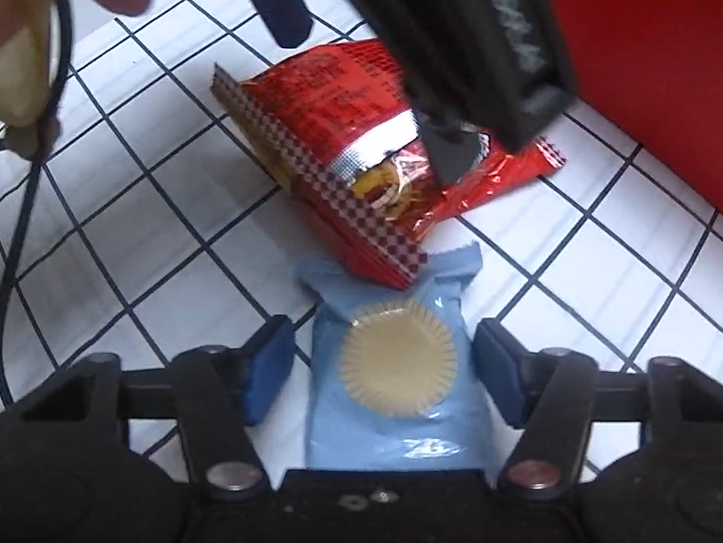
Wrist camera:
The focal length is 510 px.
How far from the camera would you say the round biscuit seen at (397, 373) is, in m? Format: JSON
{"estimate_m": 0.127}
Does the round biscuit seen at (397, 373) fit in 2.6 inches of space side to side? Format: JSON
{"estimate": true}
